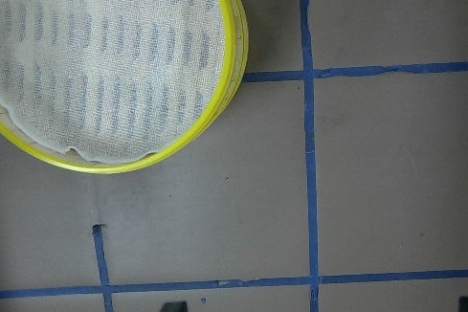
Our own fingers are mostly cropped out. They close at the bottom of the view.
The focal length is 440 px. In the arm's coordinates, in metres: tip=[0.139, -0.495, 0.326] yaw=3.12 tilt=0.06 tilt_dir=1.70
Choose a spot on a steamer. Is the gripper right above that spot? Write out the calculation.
Steamer: pixel (230, 43)
Spot straight below the gripper: (297, 156)
Offset right in the image: about -0.053 m
Offset up in the image: about 0.111 m
Image right, in the arm's axes = (cos(yaw), sin(yaw)) = (cos(3.12), sin(3.12)) = (-1.000, 0.022)
Image up, in the arm's axes = (-sin(yaw), cos(yaw)) = (-0.022, -1.000)
Move = offset right * image right + offset up * image up = -0.053 * (-1.000, 0.022) + 0.111 * (-0.022, -1.000) = (0.051, -0.112) m
Target = tip + move = (0.139, -0.495) + (0.051, -0.112) = (0.190, -0.607) m
Distance to move = sqrt(0.051^2 + (-0.112)^2) = 0.123 m
Lined up (within 0.02 m)? 0.123 >= 0.02, so no
